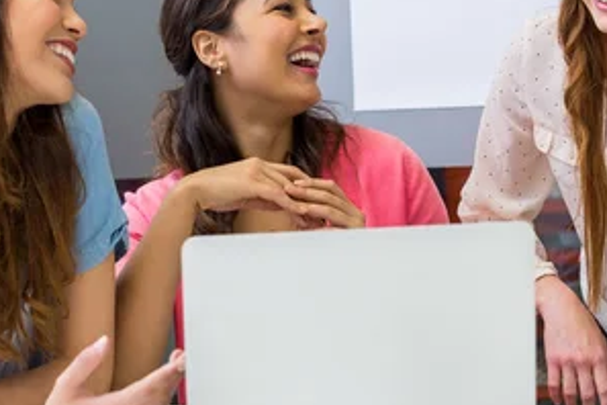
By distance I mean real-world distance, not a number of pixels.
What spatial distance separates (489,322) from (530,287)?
0.17 feet

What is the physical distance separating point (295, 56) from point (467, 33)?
2.06 ft

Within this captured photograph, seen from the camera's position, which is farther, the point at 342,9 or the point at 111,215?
the point at 342,9

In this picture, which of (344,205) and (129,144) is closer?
(344,205)

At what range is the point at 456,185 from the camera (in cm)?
311

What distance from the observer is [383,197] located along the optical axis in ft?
8.52

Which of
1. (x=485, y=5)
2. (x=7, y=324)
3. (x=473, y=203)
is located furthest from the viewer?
(x=485, y=5)

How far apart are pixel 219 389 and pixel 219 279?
102 millimetres

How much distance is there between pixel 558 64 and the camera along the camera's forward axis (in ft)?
7.69

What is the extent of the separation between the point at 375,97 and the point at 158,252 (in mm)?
1218

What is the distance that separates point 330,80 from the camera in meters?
3.26

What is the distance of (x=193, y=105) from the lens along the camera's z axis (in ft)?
8.87

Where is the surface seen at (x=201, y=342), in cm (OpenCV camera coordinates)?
(-9, 13, 133)

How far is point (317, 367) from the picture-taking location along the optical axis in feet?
4.36

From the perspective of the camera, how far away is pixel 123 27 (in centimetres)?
328

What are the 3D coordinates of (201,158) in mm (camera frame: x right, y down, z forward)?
(-190, -82, 2665)

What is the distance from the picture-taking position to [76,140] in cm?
207

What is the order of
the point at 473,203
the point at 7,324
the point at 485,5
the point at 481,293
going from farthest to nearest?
1. the point at 485,5
2. the point at 473,203
3. the point at 7,324
4. the point at 481,293

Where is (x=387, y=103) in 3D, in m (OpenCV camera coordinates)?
(0.19, -0.22, 3.19)

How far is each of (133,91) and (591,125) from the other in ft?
4.42

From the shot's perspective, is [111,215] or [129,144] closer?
[111,215]

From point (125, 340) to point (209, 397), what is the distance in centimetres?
74

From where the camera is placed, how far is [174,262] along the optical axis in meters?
2.09
